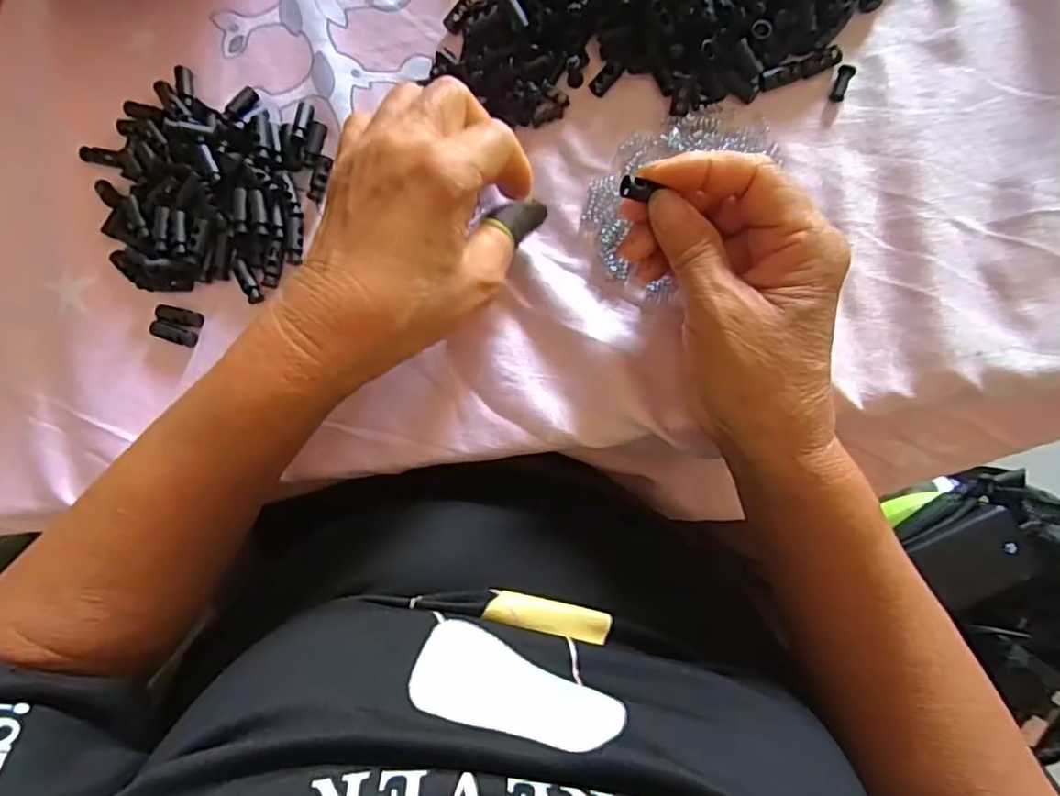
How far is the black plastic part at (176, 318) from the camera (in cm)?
33.0
